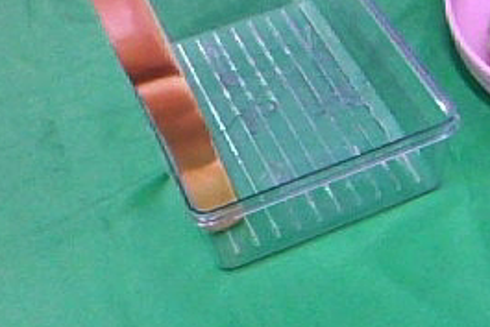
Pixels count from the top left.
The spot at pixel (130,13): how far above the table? 12.4 centimeters
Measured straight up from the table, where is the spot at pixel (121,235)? 0.0 centimeters
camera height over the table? 35.3 centimeters
